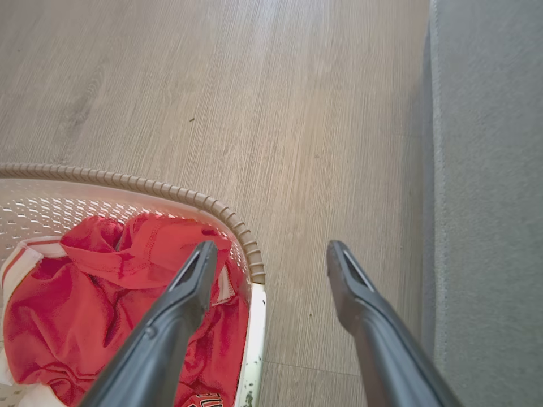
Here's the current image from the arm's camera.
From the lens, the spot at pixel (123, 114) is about 16.1 in away.
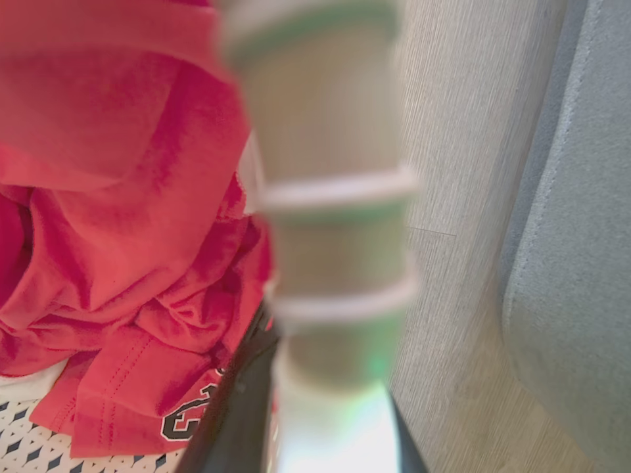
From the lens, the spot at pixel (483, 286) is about 14.2 in away.
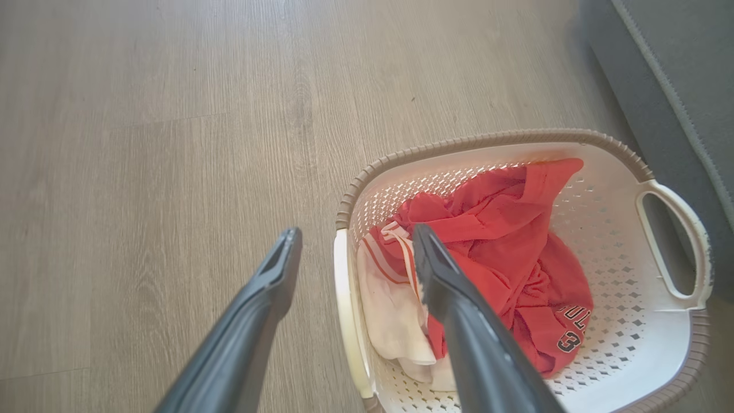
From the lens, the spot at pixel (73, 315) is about 12.7 in away.
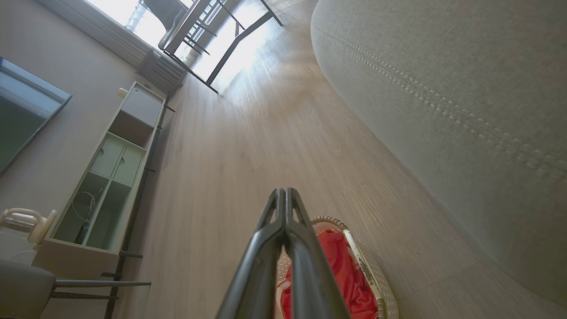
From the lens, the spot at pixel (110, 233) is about 56.6 in away.
